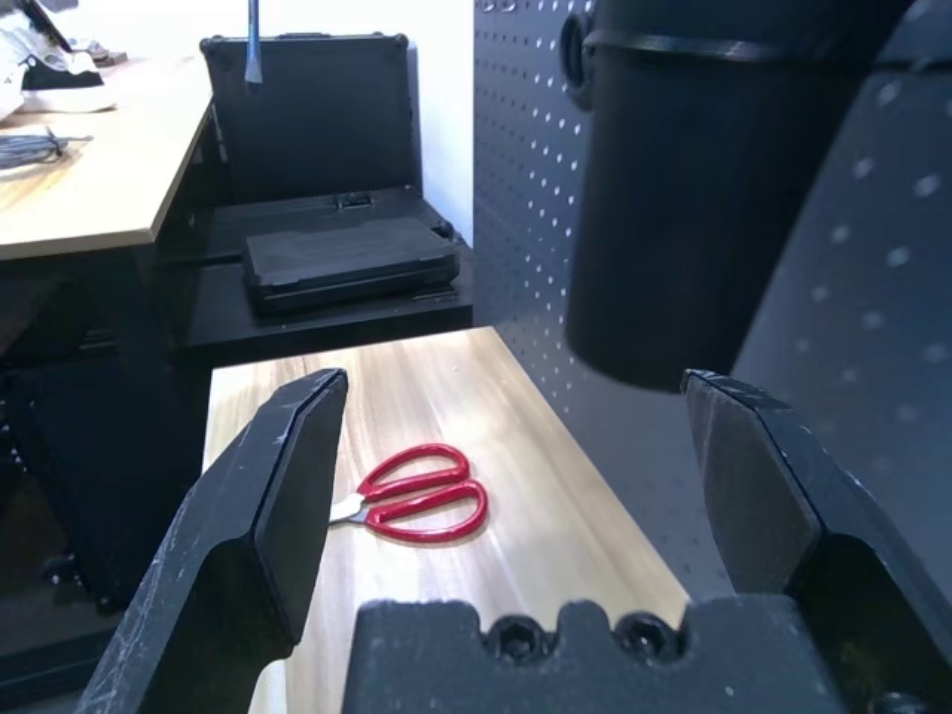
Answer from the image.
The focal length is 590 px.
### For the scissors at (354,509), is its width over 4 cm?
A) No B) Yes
B

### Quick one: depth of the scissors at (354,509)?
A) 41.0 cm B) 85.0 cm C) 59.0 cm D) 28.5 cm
A

